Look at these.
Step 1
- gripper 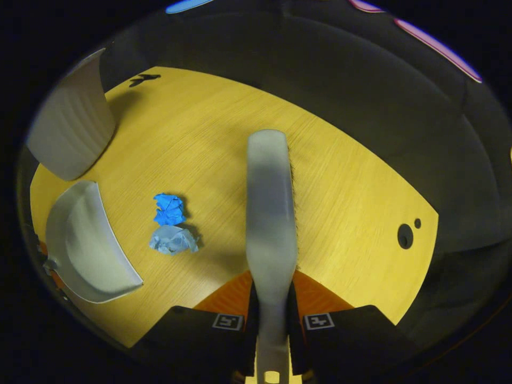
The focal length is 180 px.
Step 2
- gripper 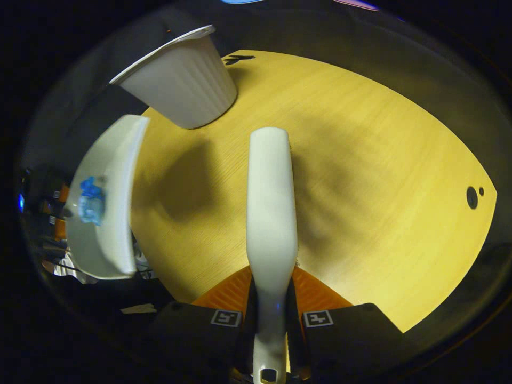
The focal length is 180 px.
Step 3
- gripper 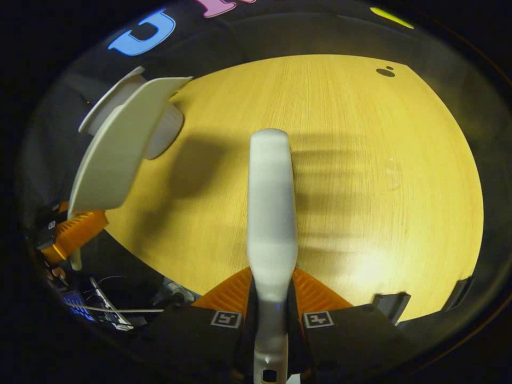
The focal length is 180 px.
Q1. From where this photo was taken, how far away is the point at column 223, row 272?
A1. Roughly 249 mm

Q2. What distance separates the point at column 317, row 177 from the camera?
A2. Roughly 232 mm

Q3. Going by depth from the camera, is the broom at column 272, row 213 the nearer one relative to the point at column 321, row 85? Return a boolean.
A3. True

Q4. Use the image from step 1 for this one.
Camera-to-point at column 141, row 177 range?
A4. Roughly 200 mm

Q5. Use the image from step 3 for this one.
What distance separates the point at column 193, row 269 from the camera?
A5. Roughly 272 mm

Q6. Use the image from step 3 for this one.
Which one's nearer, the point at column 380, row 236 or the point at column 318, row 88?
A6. The point at column 380, row 236

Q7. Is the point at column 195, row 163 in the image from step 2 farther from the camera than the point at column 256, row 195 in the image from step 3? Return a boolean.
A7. True

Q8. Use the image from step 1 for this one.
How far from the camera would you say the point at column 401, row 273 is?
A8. Roughly 178 mm

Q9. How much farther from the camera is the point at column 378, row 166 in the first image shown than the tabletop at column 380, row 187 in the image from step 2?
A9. 77 mm

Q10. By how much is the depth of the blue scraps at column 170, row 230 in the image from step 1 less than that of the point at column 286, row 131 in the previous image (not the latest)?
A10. 71 mm

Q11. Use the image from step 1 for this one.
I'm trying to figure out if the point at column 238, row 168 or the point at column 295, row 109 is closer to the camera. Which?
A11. The point at column 238, row 168

